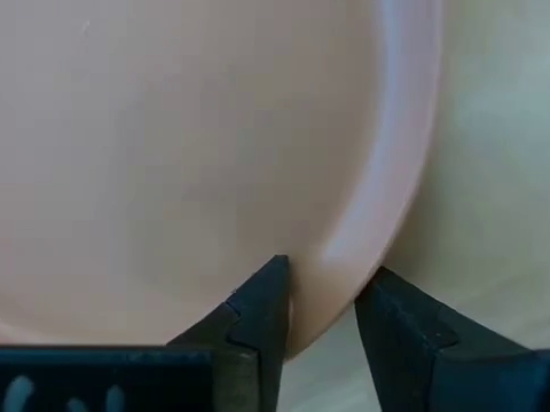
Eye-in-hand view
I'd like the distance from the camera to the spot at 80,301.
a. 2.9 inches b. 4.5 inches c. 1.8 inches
b
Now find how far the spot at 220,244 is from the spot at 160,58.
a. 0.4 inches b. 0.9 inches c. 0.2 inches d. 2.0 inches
d
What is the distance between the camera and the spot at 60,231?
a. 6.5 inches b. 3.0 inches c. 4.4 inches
c
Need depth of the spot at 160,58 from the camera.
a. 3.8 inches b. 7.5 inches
a
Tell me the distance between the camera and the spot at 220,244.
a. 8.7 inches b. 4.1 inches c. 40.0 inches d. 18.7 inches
b
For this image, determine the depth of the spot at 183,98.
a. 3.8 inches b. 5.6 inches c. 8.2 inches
a
